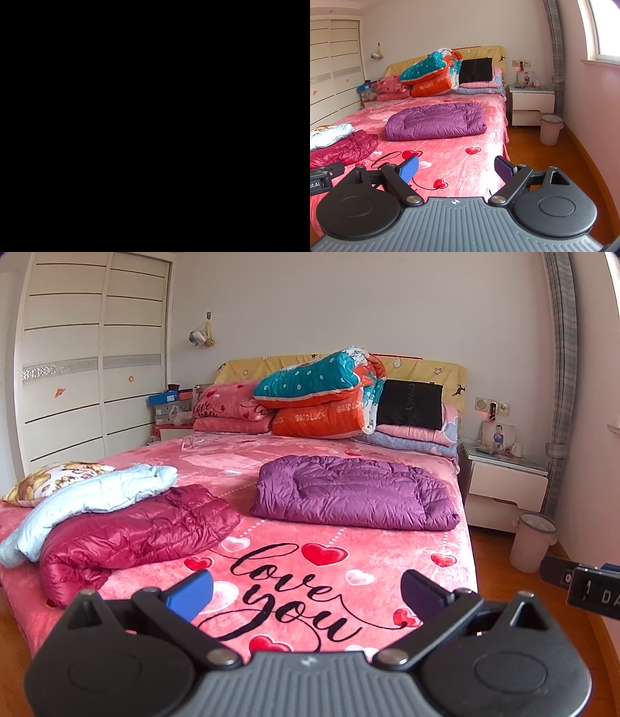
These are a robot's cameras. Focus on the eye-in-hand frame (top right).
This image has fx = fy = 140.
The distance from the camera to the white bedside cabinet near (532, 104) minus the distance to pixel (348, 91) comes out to -55 centimeters.
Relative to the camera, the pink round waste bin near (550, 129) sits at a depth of 120 centimeters.
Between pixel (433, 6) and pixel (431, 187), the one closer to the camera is pixel (431, 187).
